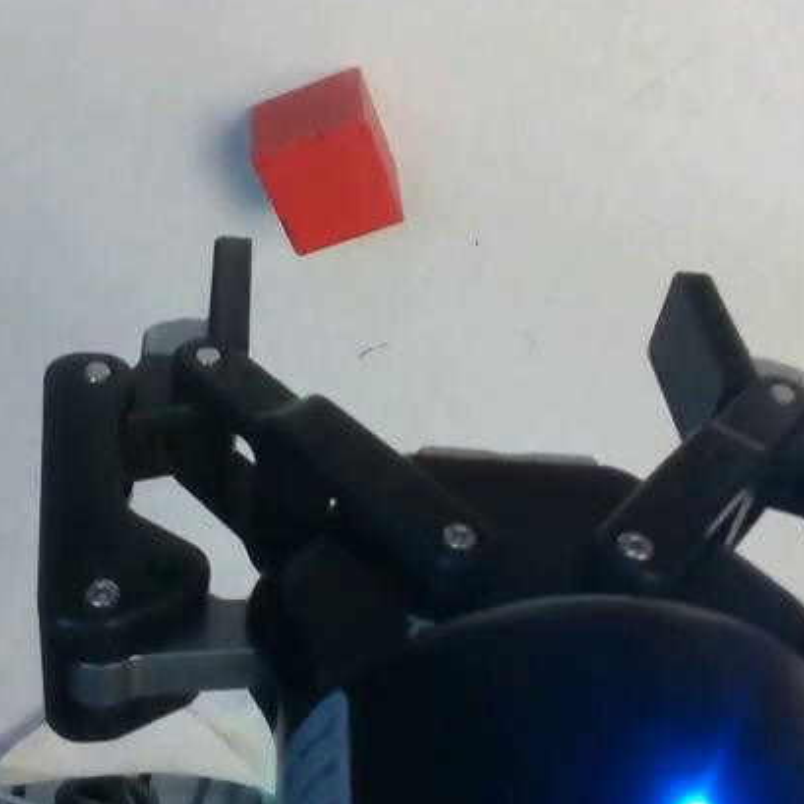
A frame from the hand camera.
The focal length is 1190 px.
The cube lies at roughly 474 millimetres from the camera.
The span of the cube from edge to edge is 53 millimetres.
